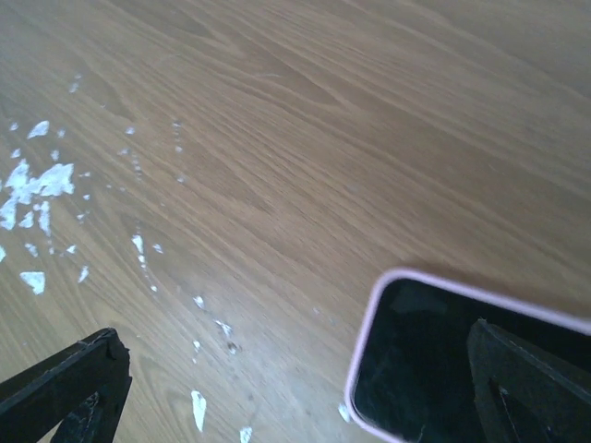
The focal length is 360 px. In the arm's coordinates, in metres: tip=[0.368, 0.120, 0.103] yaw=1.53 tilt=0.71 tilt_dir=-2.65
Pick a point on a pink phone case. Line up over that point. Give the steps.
Pink phone case: pixel (362, 340)
Spot straight below the gripper: (372, 313)
Offset right in the image ≈ -0.006 m
Offset up in the image ≈ -0.013 m
Image right, in the arm's axes = (cos(yaw), sin(yaw)) = (cos(1.53), sin(1.53)) = (0.041, 0.999)
Image up, in the arm's axes = (-sin(yaw), cos(yaw)) = (-0.999, 0.041)
Move = offset right × image right + offset up × image up = -0.006 × (0.041, 0.999) + (-0.013) × (-0.999, 0.041) = (0.013, -0.007) m
Goal = tip + move = (0.368, 0.120) + (0.013, -0.007) = (0.381, 0.113) m
Length of the move = √(0.013² + (-0.007)²) = 0.015 m
Already lined up (within 0.02 m)? 0.015 < 0.02, so yes
